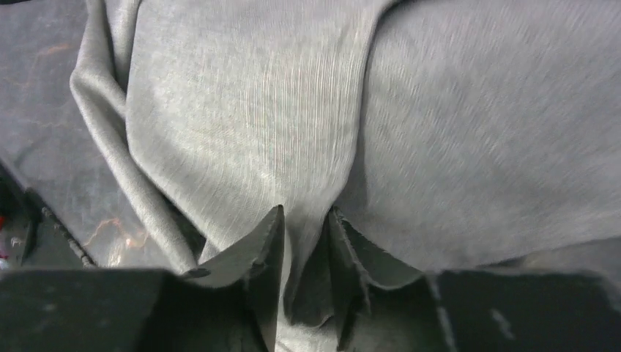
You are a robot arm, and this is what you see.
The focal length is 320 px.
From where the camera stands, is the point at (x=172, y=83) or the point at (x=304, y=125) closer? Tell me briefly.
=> The point at (x=304, y=125), I think.
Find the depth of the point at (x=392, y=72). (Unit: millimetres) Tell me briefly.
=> Looks like 129 mm.
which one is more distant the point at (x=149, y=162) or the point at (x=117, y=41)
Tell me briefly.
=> The point at (x=117, y=41) sits farther back.
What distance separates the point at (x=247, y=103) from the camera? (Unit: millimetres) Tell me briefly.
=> Looks like 166 mm.
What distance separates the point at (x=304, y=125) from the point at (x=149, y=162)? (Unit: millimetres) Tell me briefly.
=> Roughly 123 mm.
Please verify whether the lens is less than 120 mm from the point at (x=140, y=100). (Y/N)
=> N
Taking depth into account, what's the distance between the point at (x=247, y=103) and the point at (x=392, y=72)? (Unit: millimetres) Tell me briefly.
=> I'd say 76 mm.
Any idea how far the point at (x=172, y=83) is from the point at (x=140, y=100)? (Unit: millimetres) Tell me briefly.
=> My estimate is 35 mm.
